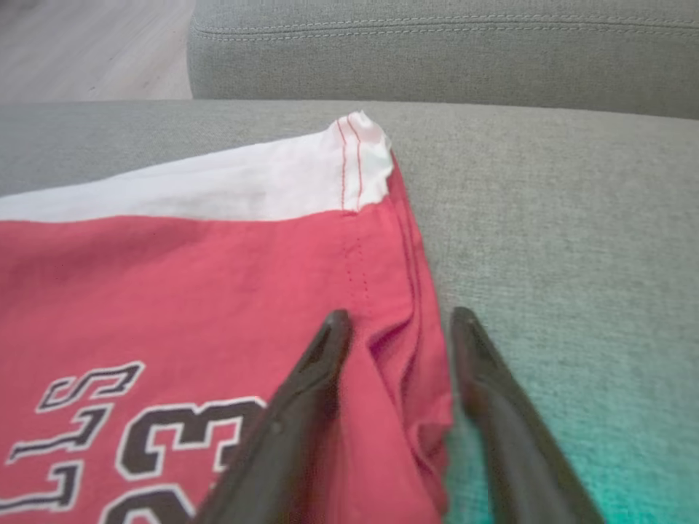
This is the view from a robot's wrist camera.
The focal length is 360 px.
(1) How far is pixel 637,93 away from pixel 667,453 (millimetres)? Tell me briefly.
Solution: Looks like 306mm.
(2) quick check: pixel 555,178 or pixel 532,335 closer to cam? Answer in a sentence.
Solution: It's pixel 532,335.
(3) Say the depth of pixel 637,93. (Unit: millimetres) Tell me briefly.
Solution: Around 262mm.
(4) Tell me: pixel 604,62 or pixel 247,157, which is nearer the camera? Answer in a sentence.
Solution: Pixel 247,157 is closer to the camera.
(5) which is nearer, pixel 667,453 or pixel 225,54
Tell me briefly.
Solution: Looks like pixel 667,453.
